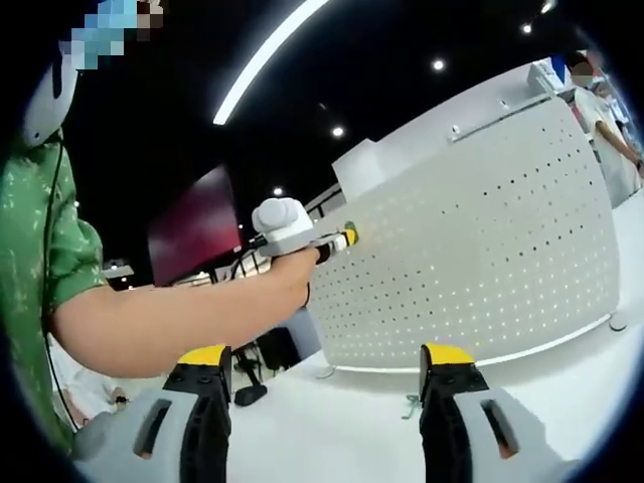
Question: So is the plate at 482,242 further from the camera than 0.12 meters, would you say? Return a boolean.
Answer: True

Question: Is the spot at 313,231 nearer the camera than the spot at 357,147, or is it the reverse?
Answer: spot at 313,231

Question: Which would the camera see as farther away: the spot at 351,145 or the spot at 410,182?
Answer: spot at 351,145

